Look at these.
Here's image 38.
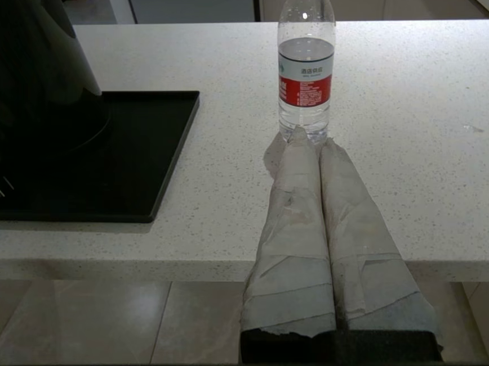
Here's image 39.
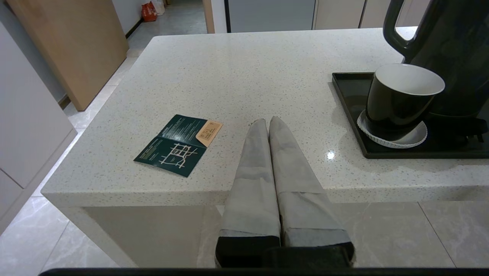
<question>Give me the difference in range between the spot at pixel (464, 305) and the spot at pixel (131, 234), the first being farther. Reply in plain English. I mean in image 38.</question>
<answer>Compared with the spot at pixel (131, 234), the spot at pixel (464, 305) is farther from the lens by 67.9 cm.</answer>
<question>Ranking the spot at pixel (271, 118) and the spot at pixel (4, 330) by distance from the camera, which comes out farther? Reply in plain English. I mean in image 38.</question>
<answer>Comparing the spot at pixel (4, 330) and the spot at pixel (271, 118), the more distant object is the spot at pixel (4, 330).</answer>
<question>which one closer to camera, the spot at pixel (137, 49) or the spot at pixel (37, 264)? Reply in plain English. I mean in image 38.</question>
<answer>In the depth comparison of the spot at pixel (137, 49) and the spot at pixel (37, 264), the closer one is the spot at pixel (37, 264).</answer>
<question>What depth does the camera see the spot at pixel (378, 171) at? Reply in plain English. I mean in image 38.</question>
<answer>The estimated depth of the spot at pixel (378, 171) from the camera is 41.7 cm.</answer>
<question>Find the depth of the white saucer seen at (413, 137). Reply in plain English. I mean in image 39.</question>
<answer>Looking through the camera, the white saucer seen at (413, 137) is about 38.3 cm away.</answer>
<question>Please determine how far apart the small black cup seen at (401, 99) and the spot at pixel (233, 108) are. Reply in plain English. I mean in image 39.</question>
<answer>A string stretched from the small black cup seen at (401, 99) to the spot at pixel (233, 108) would measure 27.7 cm.</answer>
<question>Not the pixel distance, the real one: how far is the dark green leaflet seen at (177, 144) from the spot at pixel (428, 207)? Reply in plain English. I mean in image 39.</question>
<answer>The vector from the dark green leaflet seen at (177, 144) to the spot at pixel (428, 207) has a length of 130.3 cm.</answer>
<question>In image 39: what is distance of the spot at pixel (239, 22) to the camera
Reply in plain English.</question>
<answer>The distance between the camera and the spot at pixel (239, 22) comes out to 173.7 cm.</answer>
